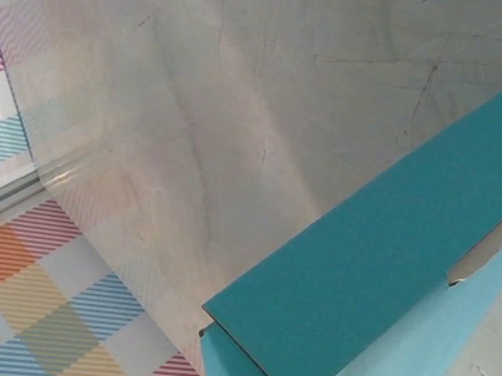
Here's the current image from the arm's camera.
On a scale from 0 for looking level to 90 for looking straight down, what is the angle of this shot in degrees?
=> 29 degrees
